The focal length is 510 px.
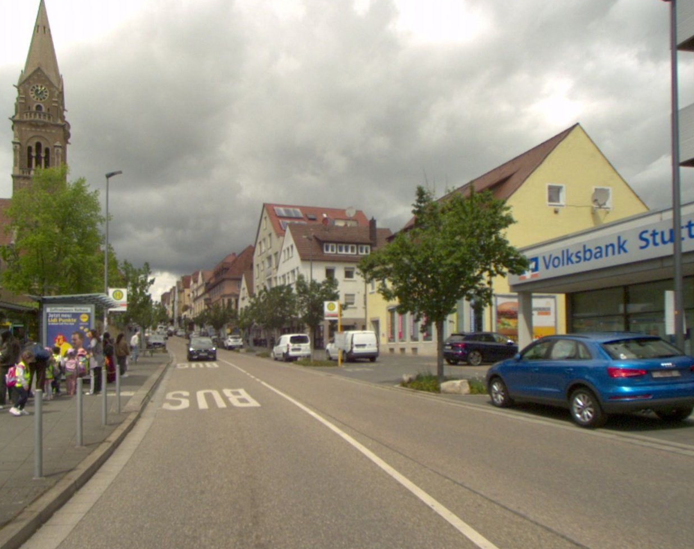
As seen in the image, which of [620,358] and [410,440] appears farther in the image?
[620,358]

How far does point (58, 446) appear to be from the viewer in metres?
6.66

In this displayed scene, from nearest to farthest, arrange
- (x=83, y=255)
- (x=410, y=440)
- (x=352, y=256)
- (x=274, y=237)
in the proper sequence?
(x=410, y=440)
(x=83, y=255)
(x=352, y=256)
(x=274, y=237)

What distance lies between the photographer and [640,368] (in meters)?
9.06

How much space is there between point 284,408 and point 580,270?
1041cm

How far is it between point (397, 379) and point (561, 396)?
10.3 meters

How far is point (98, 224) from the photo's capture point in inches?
1893

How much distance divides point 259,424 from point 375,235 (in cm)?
4634

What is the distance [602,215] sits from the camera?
3211 cm

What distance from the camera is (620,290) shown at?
1866 centimetres

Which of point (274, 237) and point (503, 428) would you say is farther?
point (274, 237)

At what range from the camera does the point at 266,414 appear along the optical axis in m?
10.7

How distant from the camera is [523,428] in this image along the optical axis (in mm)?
10239

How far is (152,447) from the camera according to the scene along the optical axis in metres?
7.40

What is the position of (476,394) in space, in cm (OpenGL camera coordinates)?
(334, -327, -1431)

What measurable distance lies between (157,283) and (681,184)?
21416 millimetres

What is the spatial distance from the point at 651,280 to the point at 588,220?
640 inches

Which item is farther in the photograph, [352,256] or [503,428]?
[352,256]

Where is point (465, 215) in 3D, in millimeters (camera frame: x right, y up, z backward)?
(2941, 1487, -14626)

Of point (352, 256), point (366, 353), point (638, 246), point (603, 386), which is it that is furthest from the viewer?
point (352, 256)

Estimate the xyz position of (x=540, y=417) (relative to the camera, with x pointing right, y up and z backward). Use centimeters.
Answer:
(392, -303, -1131)

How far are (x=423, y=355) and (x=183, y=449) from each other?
29.4m

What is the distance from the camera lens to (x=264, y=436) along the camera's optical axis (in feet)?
27.6
